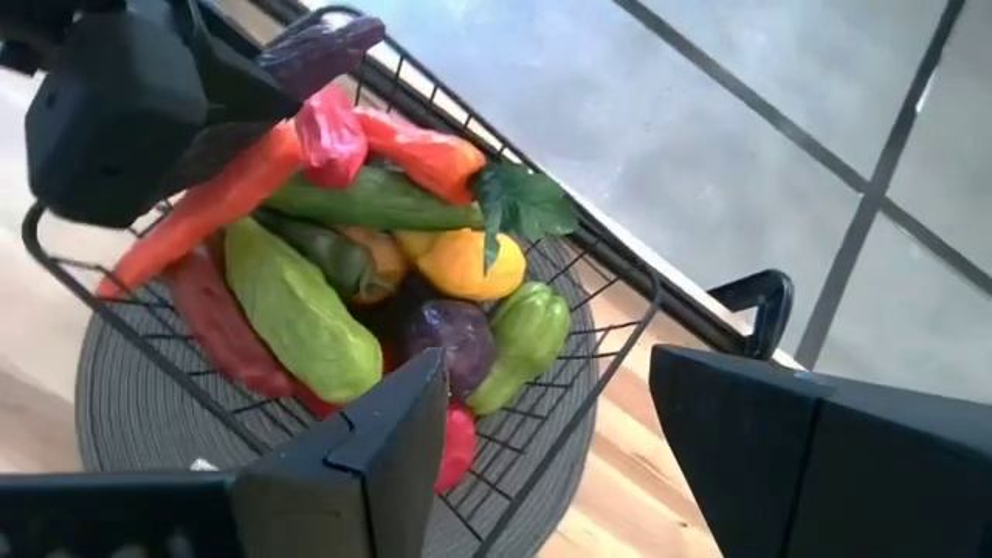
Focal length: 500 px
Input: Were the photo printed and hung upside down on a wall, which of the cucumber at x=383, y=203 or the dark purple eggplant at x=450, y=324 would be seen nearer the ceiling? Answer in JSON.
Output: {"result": "the dark purple eggplant"}
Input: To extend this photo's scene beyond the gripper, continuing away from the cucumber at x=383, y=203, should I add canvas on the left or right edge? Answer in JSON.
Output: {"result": "right"}
